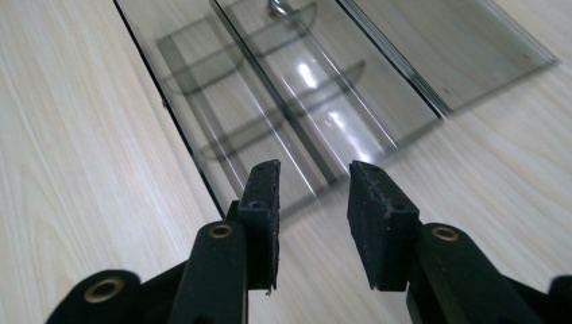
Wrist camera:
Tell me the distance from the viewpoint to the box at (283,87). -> Its depth is about 214 mm.
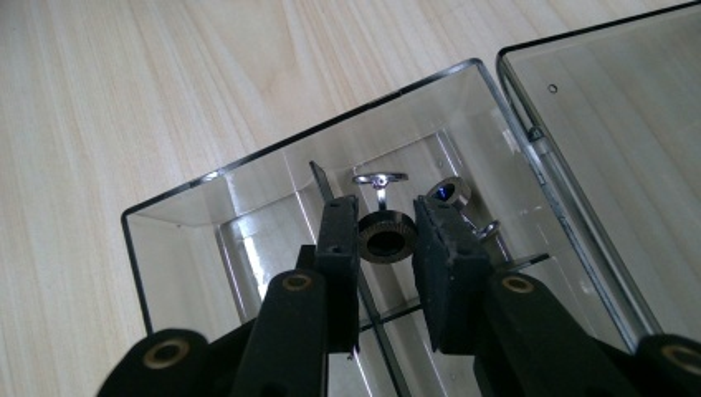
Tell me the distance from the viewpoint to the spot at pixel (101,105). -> Its depth is about 179 mm.
